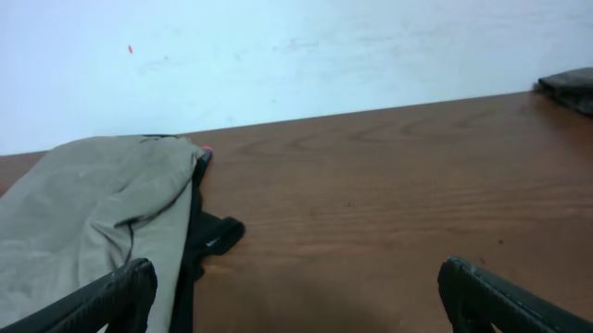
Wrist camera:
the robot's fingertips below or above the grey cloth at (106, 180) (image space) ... Below.
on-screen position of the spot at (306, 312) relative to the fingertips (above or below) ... Below.
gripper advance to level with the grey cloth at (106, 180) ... 0.264 metres.
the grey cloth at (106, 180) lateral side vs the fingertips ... Left.
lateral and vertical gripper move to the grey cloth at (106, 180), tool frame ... 0.247 metres to the left; 0.112 metres down.
